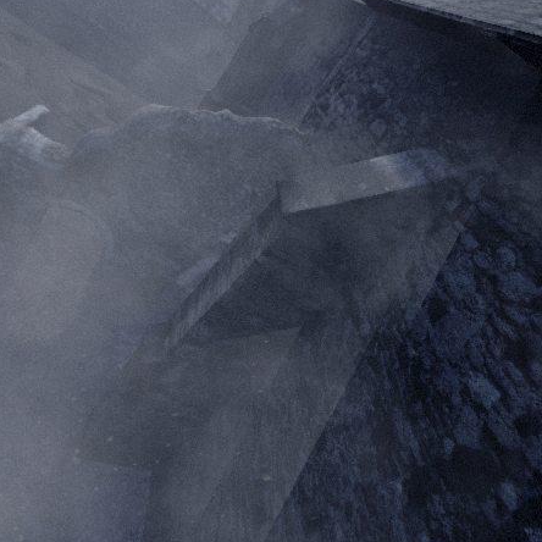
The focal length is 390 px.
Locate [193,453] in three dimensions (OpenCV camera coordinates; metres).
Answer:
(-1.00, 2.39, 5.26)

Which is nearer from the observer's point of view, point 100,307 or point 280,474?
point 280,474

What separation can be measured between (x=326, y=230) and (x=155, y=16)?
27821 millimetres

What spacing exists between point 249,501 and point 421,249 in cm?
291

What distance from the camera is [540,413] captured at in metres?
2.09

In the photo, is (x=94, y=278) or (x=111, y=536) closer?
(x=111, y=536)

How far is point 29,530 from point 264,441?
3.17m

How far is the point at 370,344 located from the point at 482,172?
171cm

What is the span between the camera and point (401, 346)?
309 cm

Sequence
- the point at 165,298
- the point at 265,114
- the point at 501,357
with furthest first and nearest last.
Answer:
the point at 265,114, the point at 165,298, the point at 501,357

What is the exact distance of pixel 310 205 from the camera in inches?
134

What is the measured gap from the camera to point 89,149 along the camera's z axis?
644cm

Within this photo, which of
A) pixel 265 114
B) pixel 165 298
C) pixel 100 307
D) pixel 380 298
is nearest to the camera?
pixel 380 298

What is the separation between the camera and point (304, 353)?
4.12 metres

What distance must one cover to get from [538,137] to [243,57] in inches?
487

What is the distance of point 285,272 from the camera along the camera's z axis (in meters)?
3.84

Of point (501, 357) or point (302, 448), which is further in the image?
point (302, 448)

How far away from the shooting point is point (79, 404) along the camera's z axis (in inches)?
244

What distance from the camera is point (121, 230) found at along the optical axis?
7.38m

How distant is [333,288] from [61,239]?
6565 mm

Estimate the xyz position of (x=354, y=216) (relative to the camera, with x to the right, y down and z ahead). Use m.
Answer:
(0.76, -0.49, 3.45)

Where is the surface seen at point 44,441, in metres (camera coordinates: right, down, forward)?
(-3.09, 2.32, 5.59)

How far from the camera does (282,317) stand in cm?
426
